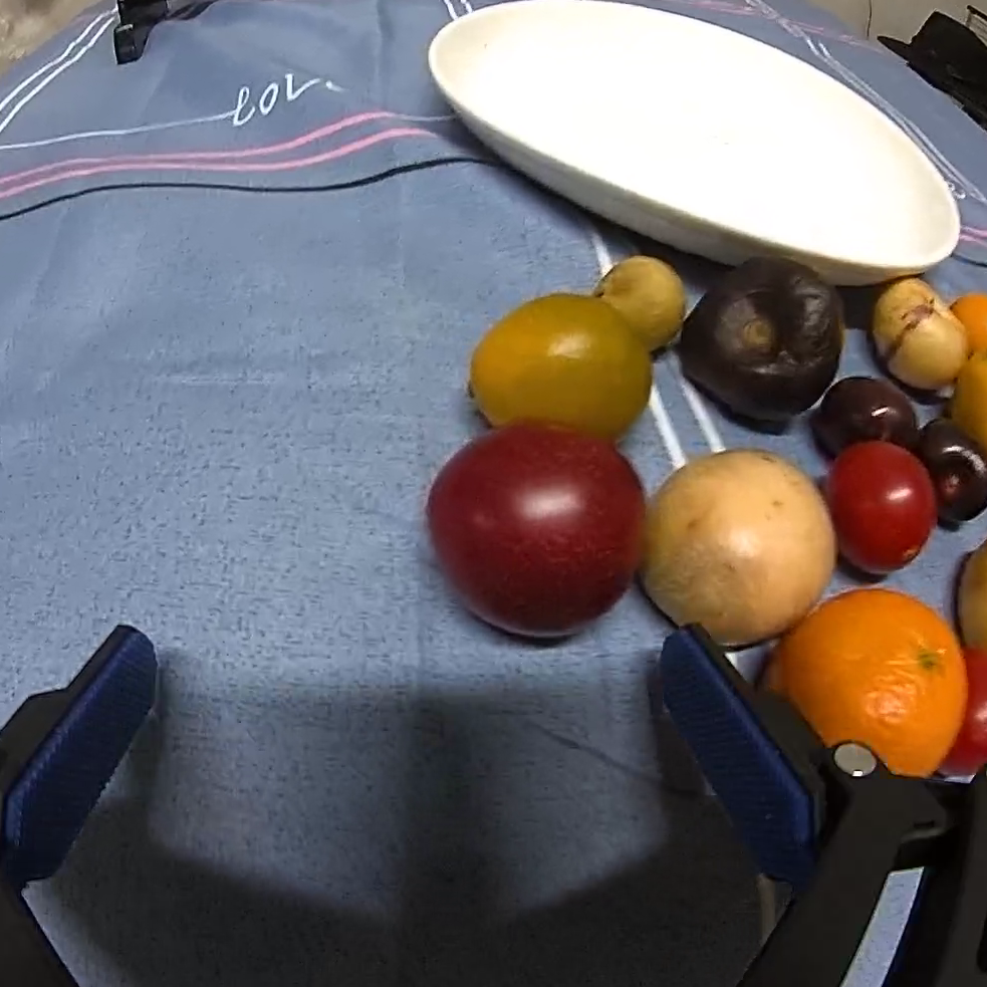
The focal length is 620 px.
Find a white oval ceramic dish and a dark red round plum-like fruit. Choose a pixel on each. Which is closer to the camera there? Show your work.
White oval ceramic dish: at (704, 139), depth ≈ 23.9 cm
Dark red round plum-like fruit: at (536, 515), depth ≈ 10.2 cm
Comparison: 10.2 < 23.9
Closer: dark red round plum-like fruit
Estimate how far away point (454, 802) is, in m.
0.103
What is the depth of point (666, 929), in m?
0.083
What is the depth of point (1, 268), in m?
0.196
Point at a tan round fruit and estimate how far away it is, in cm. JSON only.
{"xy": [737, 560], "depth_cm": 10.6}
